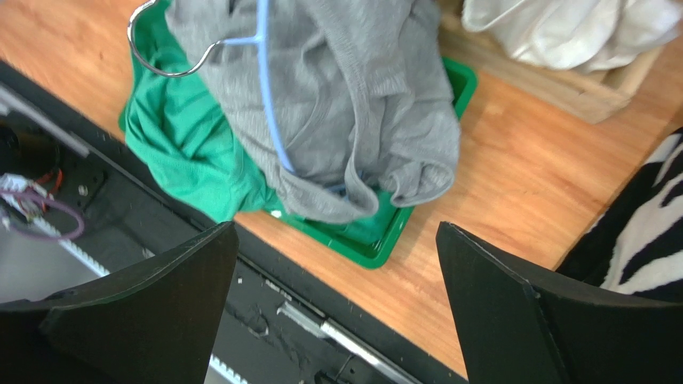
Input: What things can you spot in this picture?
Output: Grey cloth, green cloth, green tray, blue hanger, wooden box, white fabric, black-and-white fabric, gripper fingers
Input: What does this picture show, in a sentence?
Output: It shows a gripper's view of crumpled fabrics and a blue hanger on a green tray, resting on a wood-grain surface.
Input: please estimate depth for the surface at (314, 65)
Tell me briefly.
Output: The depth is 32.1 cm.
Input: Find which of the surface at (259, 297) and the grey cloth at (361, 88) lies farther from the camera. Tell me briefly.
Output: I'd go with the surface at (259, 297).
Input: Compare the depth of the surface at (156, 309) and the surface at (261, 296); which is closer to the camera? Tell me briefly.
Output: The surface at (156, 309) sits closer.
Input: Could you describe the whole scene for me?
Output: A rumpled grey cloth and a green cloth lie over a green tray on a wood-grain surface, with a blue hanger with a metal hook on top. A wooden box holding white fabric sits at the upper right, and black-and-white patterned fabric lies at the right edge. Two dark gripper fingers reach in from the bottom, above a black strip and some metal parts.
